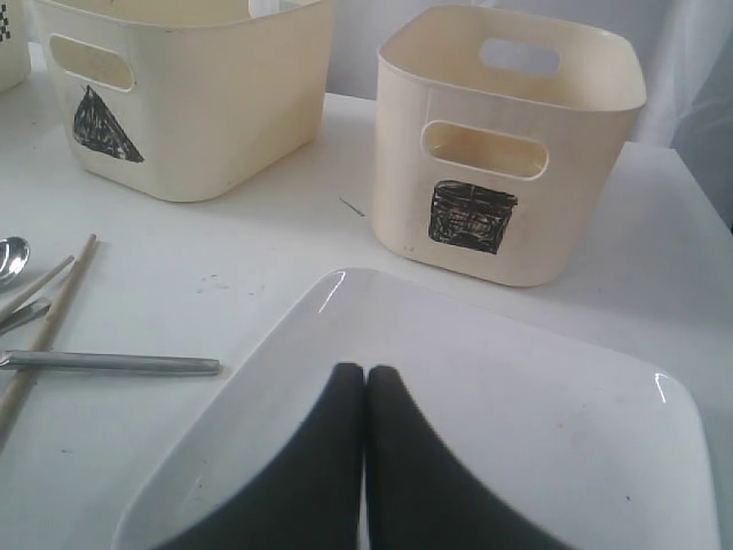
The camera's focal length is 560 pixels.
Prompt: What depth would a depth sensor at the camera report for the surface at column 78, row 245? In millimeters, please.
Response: 421 mm.

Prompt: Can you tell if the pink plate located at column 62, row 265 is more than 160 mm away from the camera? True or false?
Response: I can't answer that: there isn't a pink plate in the photo.

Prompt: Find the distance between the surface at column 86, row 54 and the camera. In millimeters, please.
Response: 446 mm.

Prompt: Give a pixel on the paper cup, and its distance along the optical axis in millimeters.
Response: This photo doesn't show any paper cup.

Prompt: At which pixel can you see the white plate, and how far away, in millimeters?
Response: column 527, row 401, 334 mm

